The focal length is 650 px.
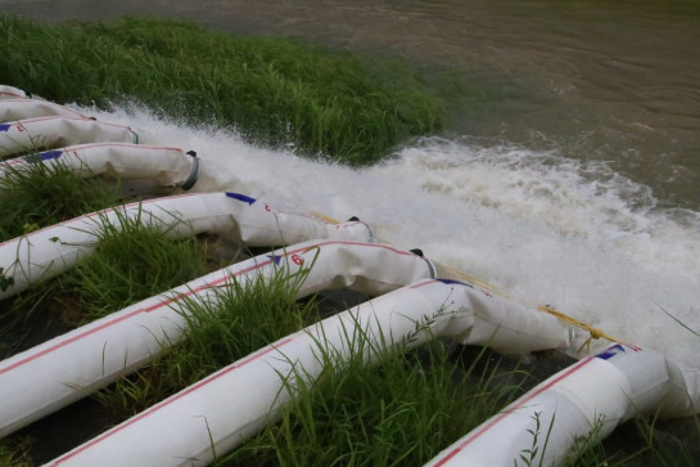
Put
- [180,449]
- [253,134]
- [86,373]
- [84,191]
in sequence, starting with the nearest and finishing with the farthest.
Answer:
[180,449]
[86,373]
[84,191]
[253,134]

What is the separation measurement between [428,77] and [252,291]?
19.4 feet

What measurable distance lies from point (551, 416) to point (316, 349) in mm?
807

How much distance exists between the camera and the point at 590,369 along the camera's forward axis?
2.16m

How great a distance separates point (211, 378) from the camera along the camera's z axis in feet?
6.95

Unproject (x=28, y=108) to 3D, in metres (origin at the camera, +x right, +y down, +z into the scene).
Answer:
(-2.30, -0.90, 4.83)

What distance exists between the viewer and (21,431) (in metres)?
2.28

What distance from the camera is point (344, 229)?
3.59 metres

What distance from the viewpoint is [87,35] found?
7772 millimetres

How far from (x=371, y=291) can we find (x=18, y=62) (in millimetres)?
4681

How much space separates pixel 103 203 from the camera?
138 inches

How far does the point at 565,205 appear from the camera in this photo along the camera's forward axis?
4815 mm

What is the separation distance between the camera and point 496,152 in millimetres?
5767

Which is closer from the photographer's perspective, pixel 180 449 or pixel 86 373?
pixel 180 449

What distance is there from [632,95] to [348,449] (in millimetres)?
6399

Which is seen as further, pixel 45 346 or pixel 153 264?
pixel 153 264

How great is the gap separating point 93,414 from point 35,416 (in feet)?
0.61

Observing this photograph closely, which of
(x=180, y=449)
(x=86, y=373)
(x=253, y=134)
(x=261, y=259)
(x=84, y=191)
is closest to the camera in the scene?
(x=180, y=449)

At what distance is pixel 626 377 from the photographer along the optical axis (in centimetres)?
217

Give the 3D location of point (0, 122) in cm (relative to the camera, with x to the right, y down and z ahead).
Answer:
(-249, -79, 481)

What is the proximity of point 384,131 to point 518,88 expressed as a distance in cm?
245

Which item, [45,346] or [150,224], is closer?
[45,346]

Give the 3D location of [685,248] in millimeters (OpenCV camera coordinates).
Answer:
(2222, 103, 4206)
